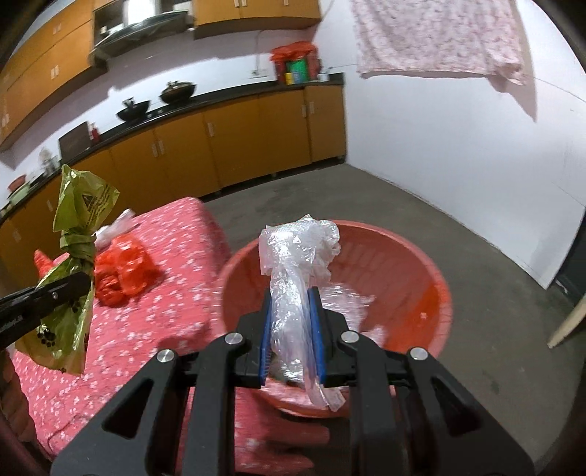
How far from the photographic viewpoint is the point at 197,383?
0.05 meters

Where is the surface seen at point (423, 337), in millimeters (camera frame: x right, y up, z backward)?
(137, -104, -192)

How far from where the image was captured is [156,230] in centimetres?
40.2

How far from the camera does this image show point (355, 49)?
1208mm

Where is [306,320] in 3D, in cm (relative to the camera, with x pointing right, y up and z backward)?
(0.6, -3.7, -9.7)

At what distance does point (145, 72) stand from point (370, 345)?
234.4 centimetres

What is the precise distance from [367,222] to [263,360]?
1.21m

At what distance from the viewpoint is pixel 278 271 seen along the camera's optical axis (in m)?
0.12

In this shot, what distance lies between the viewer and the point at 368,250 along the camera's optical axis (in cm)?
33.7

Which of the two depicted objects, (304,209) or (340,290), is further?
(304,209)

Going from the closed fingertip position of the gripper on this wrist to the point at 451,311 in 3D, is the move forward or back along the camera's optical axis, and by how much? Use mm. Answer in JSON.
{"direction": "forward", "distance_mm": 56}

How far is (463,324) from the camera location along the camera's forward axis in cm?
60.2

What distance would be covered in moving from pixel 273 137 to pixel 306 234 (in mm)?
1670

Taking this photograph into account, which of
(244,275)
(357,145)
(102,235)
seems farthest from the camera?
(357,145)

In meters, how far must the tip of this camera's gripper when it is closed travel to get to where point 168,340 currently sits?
0.17

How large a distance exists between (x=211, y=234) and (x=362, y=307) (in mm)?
310

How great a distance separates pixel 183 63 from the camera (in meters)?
1.38

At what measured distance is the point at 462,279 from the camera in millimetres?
762

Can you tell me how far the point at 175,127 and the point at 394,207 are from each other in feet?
5.07

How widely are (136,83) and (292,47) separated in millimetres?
1465

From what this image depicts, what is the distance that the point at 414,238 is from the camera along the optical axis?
1.03m

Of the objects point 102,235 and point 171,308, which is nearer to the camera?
point 171,308

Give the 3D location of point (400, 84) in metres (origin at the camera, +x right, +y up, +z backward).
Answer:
(0.673, 0.971, -1.056)

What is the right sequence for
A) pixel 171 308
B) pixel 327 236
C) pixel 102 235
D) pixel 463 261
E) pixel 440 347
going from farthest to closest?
pixel 463 261, pixel 102 235, pixel 171 308, pixel 440 347, pixel 327 236

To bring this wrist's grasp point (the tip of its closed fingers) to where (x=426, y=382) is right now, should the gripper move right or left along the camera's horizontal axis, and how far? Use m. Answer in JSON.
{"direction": "right", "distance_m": 0.040}

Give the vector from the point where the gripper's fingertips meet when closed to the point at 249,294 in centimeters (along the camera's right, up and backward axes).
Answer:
(-6.1, -4.1, -17.6)

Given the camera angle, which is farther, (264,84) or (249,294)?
(264,84)
